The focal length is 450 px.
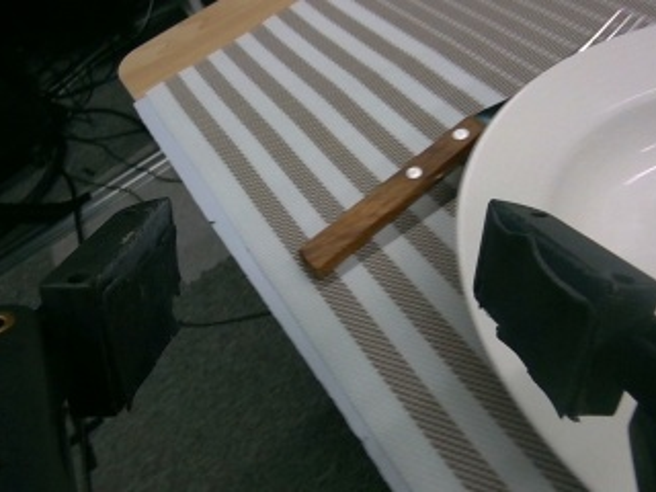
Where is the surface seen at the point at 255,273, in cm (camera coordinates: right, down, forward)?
(-3.4, 1.3, 20.5)

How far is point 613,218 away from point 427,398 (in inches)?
4.02

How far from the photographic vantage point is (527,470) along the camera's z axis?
0.15 m

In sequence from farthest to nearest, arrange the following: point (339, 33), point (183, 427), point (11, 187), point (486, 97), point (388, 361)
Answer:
point (11, 187)
point (183, 427)
point (339, 33)
point (486, 97)
point (388, 361)

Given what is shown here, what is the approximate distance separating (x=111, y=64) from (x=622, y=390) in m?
1.77

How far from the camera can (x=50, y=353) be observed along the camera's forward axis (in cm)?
6.4

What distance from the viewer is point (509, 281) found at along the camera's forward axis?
0.10 m

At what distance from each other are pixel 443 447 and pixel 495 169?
10.2 cm

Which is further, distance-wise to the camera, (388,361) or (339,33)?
(339,33)

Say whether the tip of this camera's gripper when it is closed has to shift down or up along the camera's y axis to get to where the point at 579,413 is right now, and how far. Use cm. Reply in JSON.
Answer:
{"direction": "down", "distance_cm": 3.4}

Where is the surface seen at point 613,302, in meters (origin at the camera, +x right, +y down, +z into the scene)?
(0.045, 0.009, 0.072)

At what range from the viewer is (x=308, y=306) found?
19.2cm

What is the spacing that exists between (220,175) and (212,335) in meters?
0.76

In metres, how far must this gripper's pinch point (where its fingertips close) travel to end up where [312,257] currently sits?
0.08

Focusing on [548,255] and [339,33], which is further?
[339,33]

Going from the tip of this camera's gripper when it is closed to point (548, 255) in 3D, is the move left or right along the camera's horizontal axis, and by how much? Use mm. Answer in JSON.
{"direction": "right", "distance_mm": 43}

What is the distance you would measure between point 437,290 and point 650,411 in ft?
0.38

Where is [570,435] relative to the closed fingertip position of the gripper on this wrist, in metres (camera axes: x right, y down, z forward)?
(0.067, 0.056, 0.015)

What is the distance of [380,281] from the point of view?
0.630 feet

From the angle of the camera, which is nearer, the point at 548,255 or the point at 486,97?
the point at 548,255

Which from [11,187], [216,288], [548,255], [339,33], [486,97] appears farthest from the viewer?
[11,187]

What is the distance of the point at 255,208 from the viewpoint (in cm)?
22.3

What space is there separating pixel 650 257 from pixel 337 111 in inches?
6.22

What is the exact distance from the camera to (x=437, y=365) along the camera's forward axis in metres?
0.17

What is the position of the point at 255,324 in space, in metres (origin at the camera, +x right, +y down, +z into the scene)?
(-0.155, 0.167, 0.935)

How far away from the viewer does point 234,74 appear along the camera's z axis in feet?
0.92

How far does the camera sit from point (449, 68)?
249 millimetres
